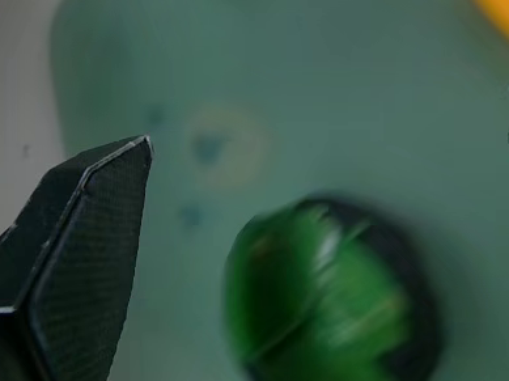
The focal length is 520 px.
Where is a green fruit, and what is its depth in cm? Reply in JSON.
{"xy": [333, 309], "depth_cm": 11.7}
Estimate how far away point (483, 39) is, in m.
0.25
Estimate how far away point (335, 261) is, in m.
0.12
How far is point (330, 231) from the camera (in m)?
0.13
